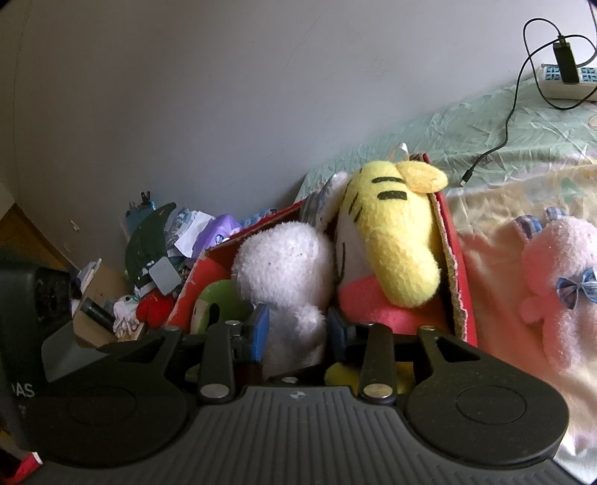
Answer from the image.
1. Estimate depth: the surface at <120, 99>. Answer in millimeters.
631mm
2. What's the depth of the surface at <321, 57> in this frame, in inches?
18.8in
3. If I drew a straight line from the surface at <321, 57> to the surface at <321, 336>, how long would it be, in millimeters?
551mm
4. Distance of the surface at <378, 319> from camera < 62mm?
no
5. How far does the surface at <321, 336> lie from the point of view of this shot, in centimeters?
12.7cm
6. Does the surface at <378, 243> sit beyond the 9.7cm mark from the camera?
yes
